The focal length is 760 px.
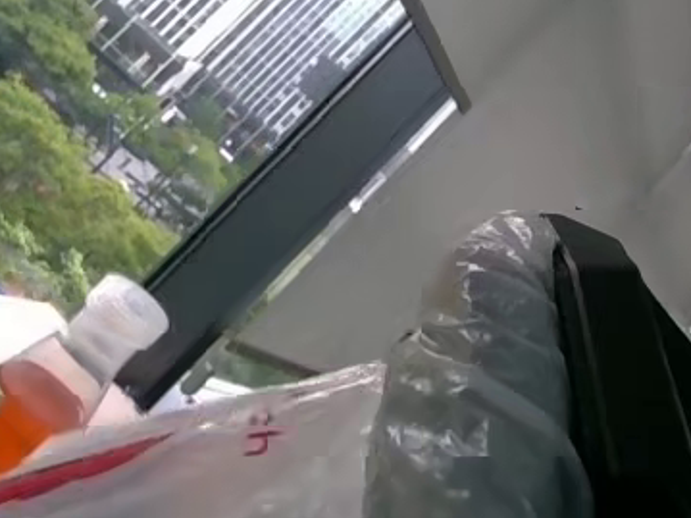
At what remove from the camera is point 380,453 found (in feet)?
0.276

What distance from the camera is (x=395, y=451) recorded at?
0.274 ft

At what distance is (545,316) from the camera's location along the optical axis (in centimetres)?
8.6

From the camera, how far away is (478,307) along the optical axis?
8.6cm

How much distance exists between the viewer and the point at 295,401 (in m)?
0.147

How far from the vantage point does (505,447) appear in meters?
0.081

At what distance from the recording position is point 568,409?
0.080 metres

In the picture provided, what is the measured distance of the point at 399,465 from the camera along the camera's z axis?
8.4 centimetres

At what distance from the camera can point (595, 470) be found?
0.263 ft

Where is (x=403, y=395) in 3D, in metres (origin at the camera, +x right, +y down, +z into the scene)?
(0.006, 0.014, 0.082)
